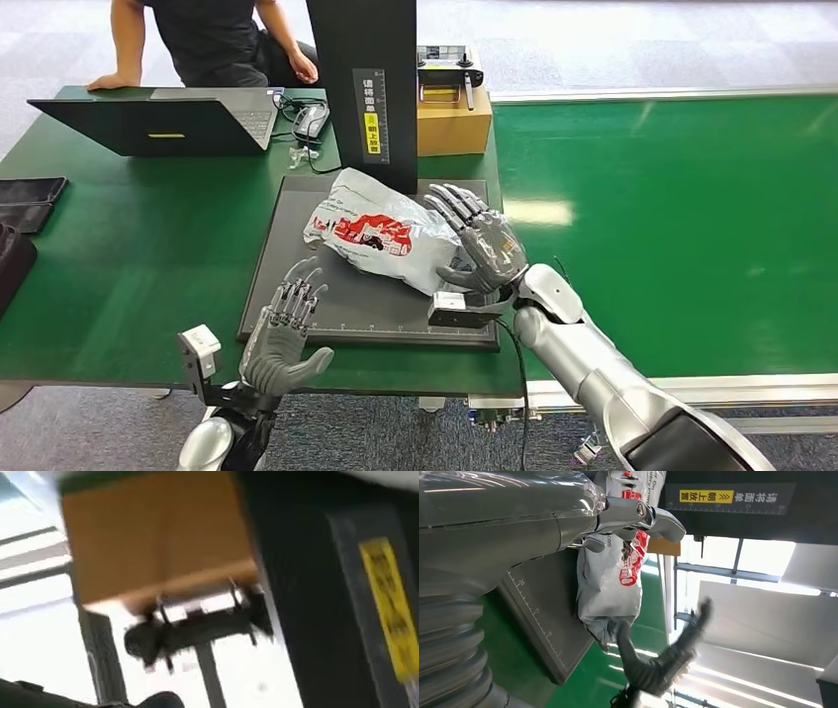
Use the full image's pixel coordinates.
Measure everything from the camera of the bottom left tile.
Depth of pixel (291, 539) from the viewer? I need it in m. 0.337 meters
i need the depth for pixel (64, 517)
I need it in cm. 50.7 centimeters
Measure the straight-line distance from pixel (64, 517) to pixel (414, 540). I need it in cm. 34.0 centimeters
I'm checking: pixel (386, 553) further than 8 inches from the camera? Yes
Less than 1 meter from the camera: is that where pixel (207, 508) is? Yes
